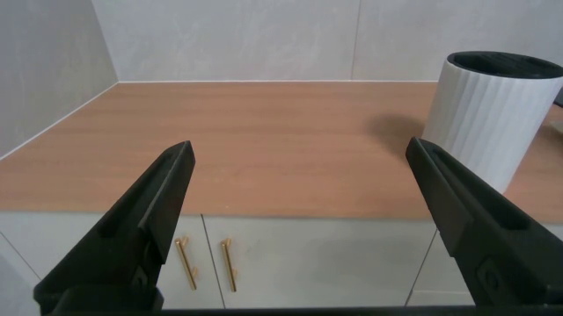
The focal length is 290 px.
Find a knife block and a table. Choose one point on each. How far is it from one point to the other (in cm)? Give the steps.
Knife block: at (490, 111), depth ~ 37.7 cm
Table: at (263, 140), depth ~ 62.4 cm
Gap in the image plane ~ 31.6 cm
Depth gap = 62.4 - 37.7 = 24.7 cm
Distance = sqrt(gap in the image plane**2 + depth gap**2) = sqrt(31.6**2 + 24.7**2) = 40.1 cm
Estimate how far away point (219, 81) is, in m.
0.95
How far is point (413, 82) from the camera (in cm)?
92.8
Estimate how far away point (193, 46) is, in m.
0.89
